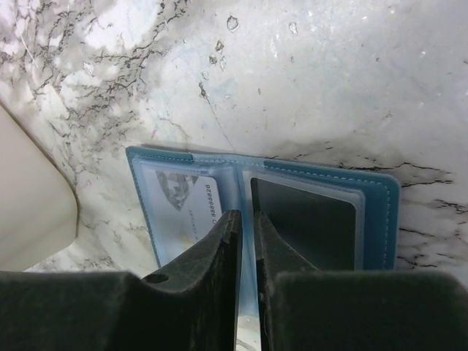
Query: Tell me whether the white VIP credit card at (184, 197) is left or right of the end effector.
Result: Left
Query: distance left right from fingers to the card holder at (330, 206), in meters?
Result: 0.034 m to the right
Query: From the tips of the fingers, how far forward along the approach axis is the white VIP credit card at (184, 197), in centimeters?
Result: About 1.8 cm
